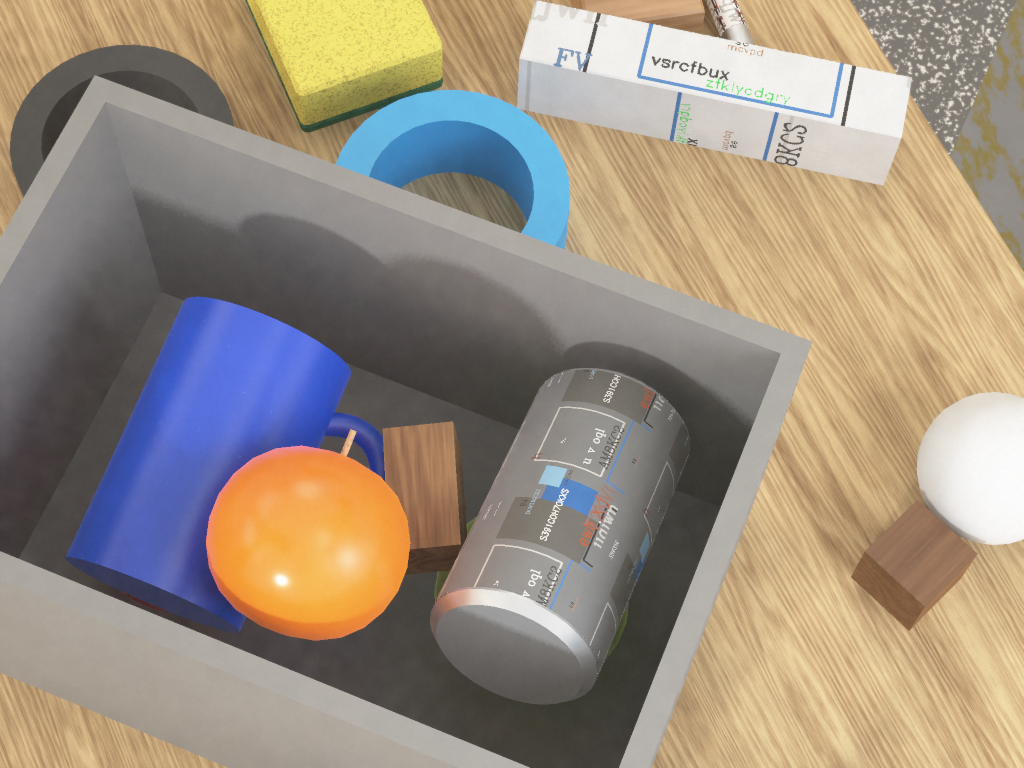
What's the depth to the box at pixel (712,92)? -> approximately 37.9 inches
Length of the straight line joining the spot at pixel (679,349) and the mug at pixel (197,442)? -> approximately 7.4 inches
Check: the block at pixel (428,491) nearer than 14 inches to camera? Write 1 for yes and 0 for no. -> 0
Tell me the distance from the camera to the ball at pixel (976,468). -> approximately 34.3 inches
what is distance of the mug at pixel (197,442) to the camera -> approximately 30.7 inches
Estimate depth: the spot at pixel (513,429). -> approximately 36.9 inches
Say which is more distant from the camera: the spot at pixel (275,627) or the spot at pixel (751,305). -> the spot at pixel (751,305)
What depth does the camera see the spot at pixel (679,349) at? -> approximately 31.5 inches
